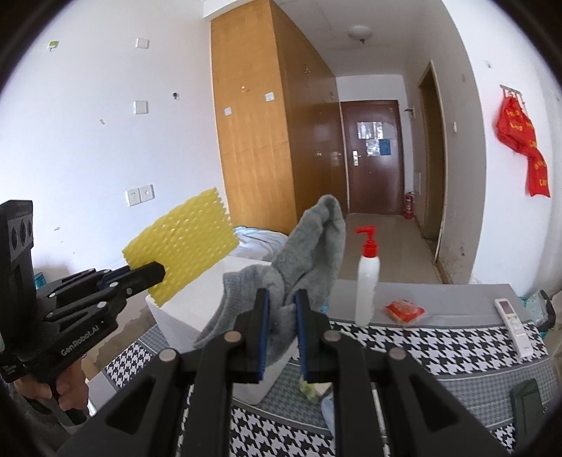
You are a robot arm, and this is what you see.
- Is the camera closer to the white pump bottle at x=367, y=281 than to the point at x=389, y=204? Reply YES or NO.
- YES.
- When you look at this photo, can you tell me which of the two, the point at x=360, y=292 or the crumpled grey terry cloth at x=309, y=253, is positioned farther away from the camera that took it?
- The point at x=360, y=292 is the more distant one.
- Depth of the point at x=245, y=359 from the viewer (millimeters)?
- I'd say 70 mm.
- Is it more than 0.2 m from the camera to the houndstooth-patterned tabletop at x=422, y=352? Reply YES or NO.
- YES.
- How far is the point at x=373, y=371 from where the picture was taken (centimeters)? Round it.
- Close to 6 cm.
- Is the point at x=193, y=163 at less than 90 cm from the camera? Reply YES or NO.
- NO.
